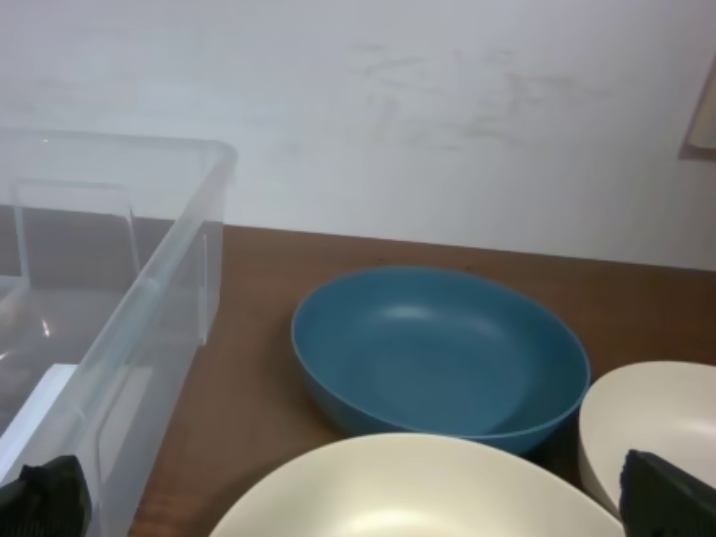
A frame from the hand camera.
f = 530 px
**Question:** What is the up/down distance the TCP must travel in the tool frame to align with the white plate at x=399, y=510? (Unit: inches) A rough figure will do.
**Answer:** 6 inches down in the wrist view.

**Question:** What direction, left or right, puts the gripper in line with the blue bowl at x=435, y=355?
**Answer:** right

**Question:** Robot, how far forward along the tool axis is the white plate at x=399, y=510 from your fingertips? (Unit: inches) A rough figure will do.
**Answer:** About 5 inches, forward only.

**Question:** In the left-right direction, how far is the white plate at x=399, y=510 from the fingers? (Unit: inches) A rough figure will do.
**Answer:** About 1 inch right.

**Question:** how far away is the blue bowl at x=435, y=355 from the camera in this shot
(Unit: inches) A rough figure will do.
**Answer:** The blue bowl at x=435, y=355 sits about 17 inches away.

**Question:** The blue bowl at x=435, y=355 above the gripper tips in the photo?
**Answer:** Yes.

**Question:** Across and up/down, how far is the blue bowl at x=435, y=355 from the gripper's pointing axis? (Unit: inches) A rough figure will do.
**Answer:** Move 3 inches right and 6 inches down.

